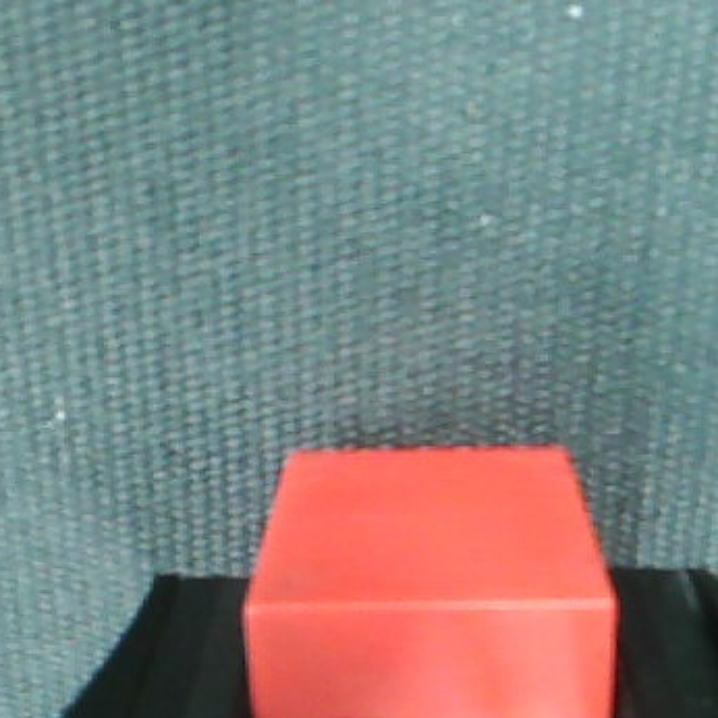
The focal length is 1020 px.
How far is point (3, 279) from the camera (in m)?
0.121
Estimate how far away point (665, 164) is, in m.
0.117
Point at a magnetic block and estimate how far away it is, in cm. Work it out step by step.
Location: (430, 611)
Edges: (250, 670), (613, 666)
Size in pixels = sqrt((613 - 250)**2 + (670 - 666)**2) = 363 px
True size ~ 3.3 cm
Distance = focal length * true size / size in pixels = 1020 * 3.3 / 363 = 9.3 cm
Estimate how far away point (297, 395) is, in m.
0.125
